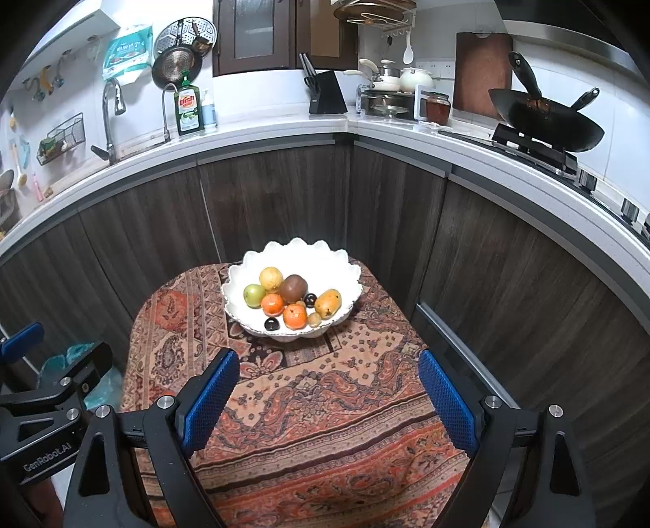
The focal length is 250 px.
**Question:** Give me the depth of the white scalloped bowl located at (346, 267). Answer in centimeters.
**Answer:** 54.6 cm

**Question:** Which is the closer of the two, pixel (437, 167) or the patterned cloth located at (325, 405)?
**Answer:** the patterned cloth located at (325, 405)

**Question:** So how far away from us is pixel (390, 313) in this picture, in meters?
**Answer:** 0.511 m

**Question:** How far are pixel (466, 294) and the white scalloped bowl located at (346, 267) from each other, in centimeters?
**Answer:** 26.4 cm

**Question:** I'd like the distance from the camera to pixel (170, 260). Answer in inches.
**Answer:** 25.8 in

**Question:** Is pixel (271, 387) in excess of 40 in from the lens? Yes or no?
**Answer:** no

